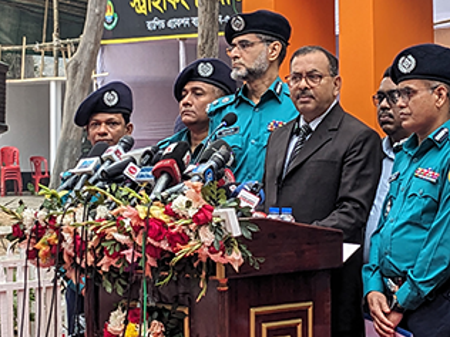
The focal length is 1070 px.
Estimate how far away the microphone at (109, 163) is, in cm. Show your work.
Opposite edges: (134, 139), (90, 183)
Real size parallel to the image plane ≈ 23.9 cm
Size in pixels = √((134 - 90)² + (183 - 139)²) = 62 px
Distance = focal length · real size / size in pixels = 1070 · 23.9 / 62 = 412.5 cm
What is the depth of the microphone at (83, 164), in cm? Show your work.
Opposite edges: (59, 190), (107, 143)
Real size parallel to the image plane ≈ 26.3 cm
Size in pixels = √((107 - 59)² + (190 - 143)²) = 67 px
Distance = focal length · real size / size in pixels = 1070 · 26.3 / 67 = 420.0 cm
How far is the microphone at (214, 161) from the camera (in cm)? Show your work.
Opposite edges: (189, 174), (232, 174)
Real size parallel to the image plane ≈ 16.1 cm
Size in pixels = 232 - 189 = 43 px
Distance = focal length · real size / size in pixels = 1070 · 16.1 / 43 = 400.6 cm
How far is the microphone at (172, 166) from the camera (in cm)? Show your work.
Opposite edges: (176, 143), (159, 196)
Real size parallel to the image plane ≈ 20.5 cm
Size in pixels = √((176 - 159)² + (196 - 143)²) = 56 px
Distance = focal length · real size / size in pixels = 1070 · 20.5 / 56 = 391.7 cm
